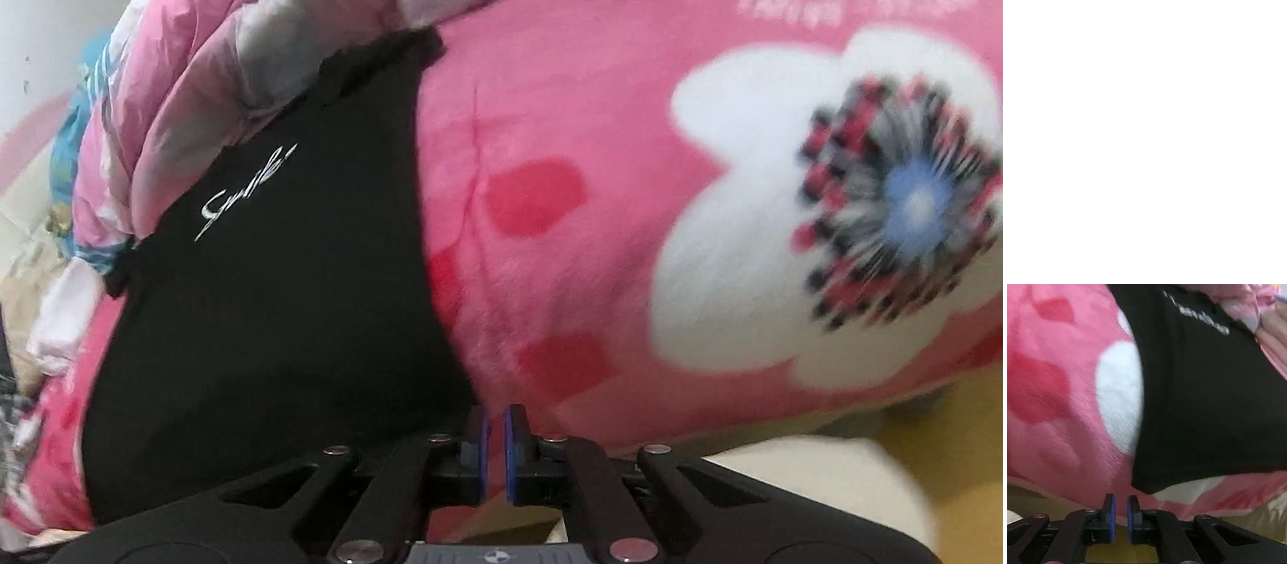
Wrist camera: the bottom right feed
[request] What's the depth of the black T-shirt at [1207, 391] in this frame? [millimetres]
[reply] 219 millimetres, roughly.
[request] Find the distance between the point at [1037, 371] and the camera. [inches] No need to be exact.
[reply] Somewhere near 5 inches.
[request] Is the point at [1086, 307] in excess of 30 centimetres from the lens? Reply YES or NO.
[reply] NO.
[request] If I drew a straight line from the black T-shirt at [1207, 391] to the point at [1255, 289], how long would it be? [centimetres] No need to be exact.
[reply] Around 75 centimetres.
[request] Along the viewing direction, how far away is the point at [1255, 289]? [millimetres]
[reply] 683 millimetres from the camera.
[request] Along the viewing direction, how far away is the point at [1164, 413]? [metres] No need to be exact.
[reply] Depth: 0.18 metres.
